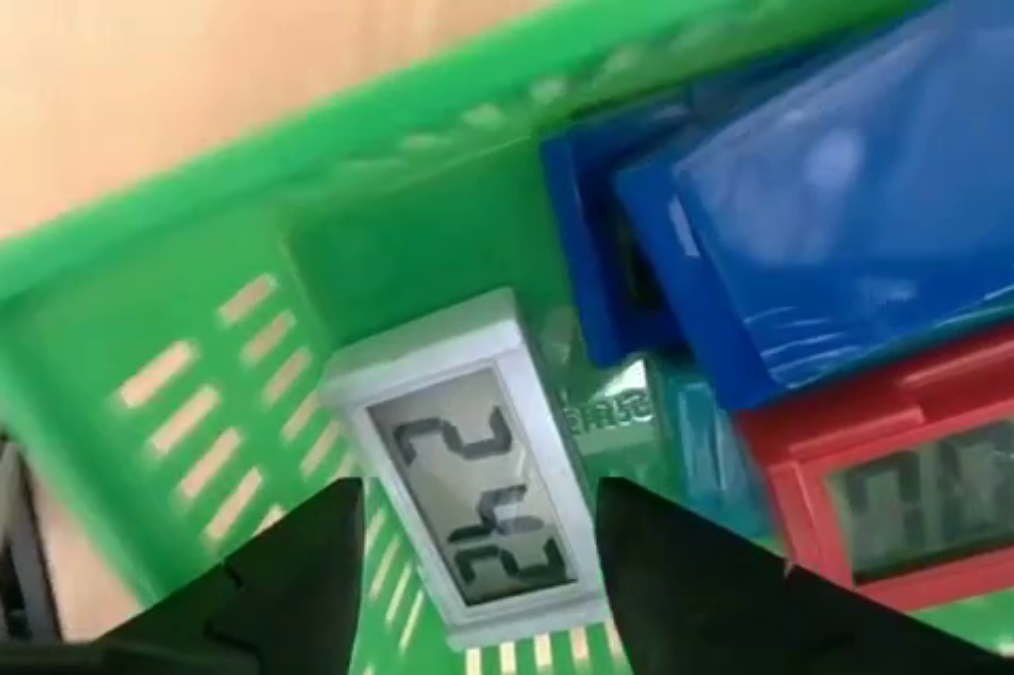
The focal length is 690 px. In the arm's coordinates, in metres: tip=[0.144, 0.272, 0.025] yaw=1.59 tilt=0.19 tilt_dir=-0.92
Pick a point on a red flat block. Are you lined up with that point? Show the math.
Red flat block: at (921, 490)
Where the gripper would land: (480, 491)
Gap right in the image ≈ 0.058 m
Gap up in the image ≈ 0.014 m
Image right, in the arm's axes = (cos(yaw), sin(yaw)) = (cos(1.59), sin(1.59)) = (-0.019, 1.000)
Image up, in the arm's axes = (-sin(yaw), cos(yaw)) = (-1.000, -0.019)
Move = gap right × image right + gap up × image up = 0.058 × (-0.019, 1.000) + 0.014 × (-1.000, -0.019) = (-0.015, 0.058) m
New position = tip + move = (0.144, 0.272) + (-0.015, 0.058) = (0.129, 0.330) m
Length of the move = √((-0.015)² + 0.058²) = 0.060 m
Lined up (within 0.02 m)? 0.060 ≥ 0.02, so no
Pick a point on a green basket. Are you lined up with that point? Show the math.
Green basket: at (154, 365)
Where the gripper would land: (480, 491)
Gap right in the image ≈ -0.037 m
Gap up in the image ≈ 0.033 m
Image right, in the arm's axes = (cos(yaw), sin(yaw)) = (cos(1.59), sin(1.59)) = (-0.019, 1.000)
Image up, in the arm's axes = (-sin(yaw), cos(yaw)) = (-1.000, -0.019)
Move = gap right × image right + gap up × image up = -0.037 × (-0.019, 1.000) + 0.033 × (-1.000, -0.019) = (-0.032, -0.038) m
New position = tip + move = (0.144, 0.272) + (-0.032, -0.038) = (0.112, 0.234) m
Length of the move = √((-0.032)² + (-0.038)²) = 0.050 m
Lined up (within 0.02 m)? 0.050 ≥ 0.02, so no
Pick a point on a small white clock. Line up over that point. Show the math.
Small white clock: at (461, 480)
Where the gripper would land: (480, 491)
Gap right in the image ≈ -0.003 m
Gap up in the image ≈ 0.002 m
Image right, in the arm's axes = (cos(yaw), sin(yaw)) = (cos(1.59), sin(1.59)) = (-0.019, 1.000)
Image up, in the arm's axes = (-sin(yaw), cos(yaw)) = (-1.000, -0.019)
Move = gap right × image right + gap up × image up = -0.003 × (-0.019, 1.000) + 0.002 × (-1.000, -0.019) = (-0.002, -0.003) m
New position = tip + move = (0.144, 0.272) + (-0.002, -0.003) = (0.142, 0.269) m
Length of the move = √((-0.002)² + (-0.003)²) = 0.004 m
Lined up to begin with (within 0.02 m)? 0.004 < 0.02, so yes
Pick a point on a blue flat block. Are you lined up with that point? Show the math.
Blue flat block: at (880, 192)
Where the gripper would land: (480, 491)
Gap right in the image ≈ 0.041 m
Gap up in the image ≈ 0.052 m
Image right, in the arm's axes = (cos(yaw), sin(yaw)) = (cos(1.59), sin(1.59)) = (-0.019, 1.000)
Image up, in the arm's axes = (-sin(yaw), cos(yaw)) = (-1.000, -0.019)
Move = gap right × image right + gap up × image up = 0.041 × (-0.019, 1.000) + 0.052 × (-1.000, -0.019) = (-0.053, 0.040) m
New position = tip + move = (0.144, 0.272) + (-0.053, 0.040) = (0.091, 0.312) m
Length of the move = √((-0.053)² + 0.040²) = 0.066 m
Lined up (within 0.02 m)? 0.066 ≥ 0.02, so no
